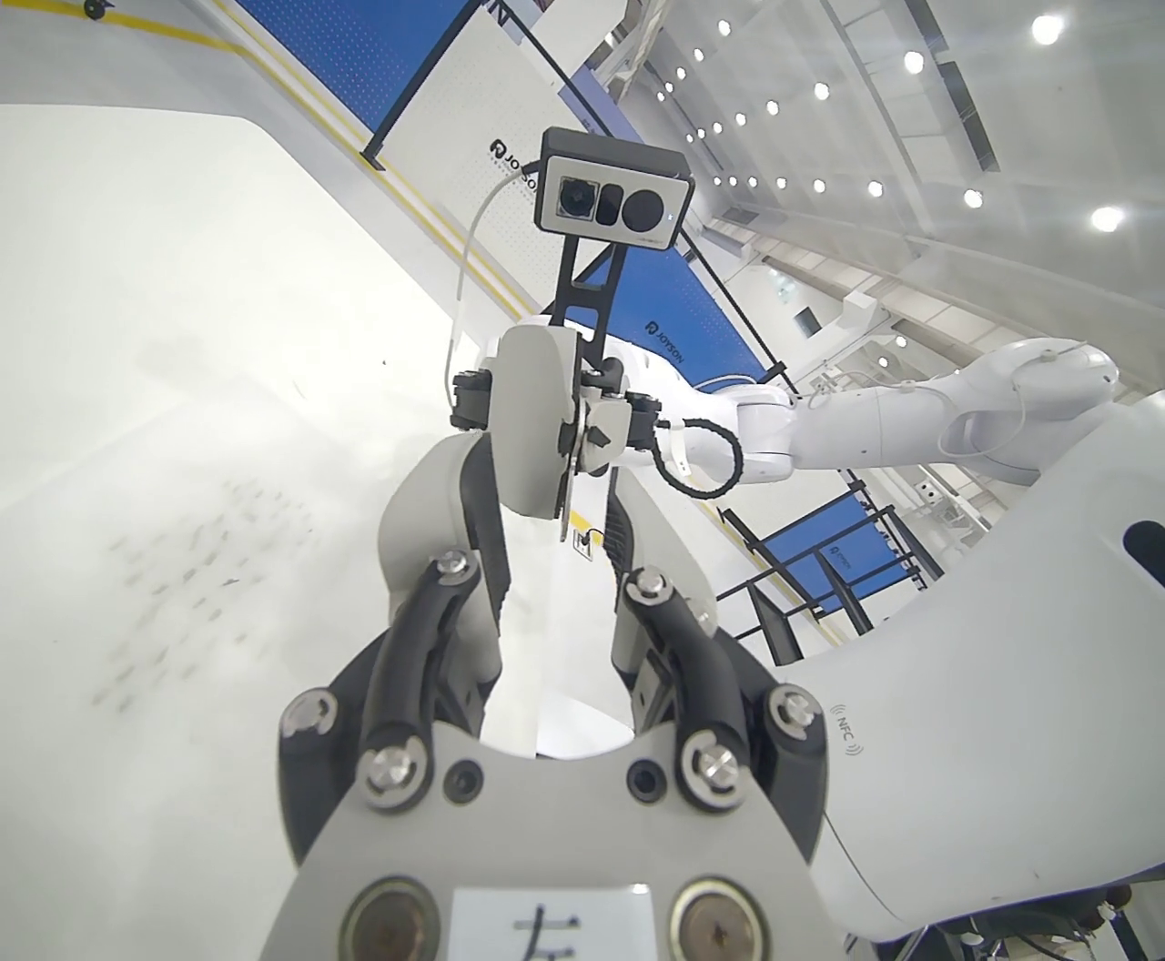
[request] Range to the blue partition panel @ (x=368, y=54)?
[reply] Its depth is about 243.3 cm.
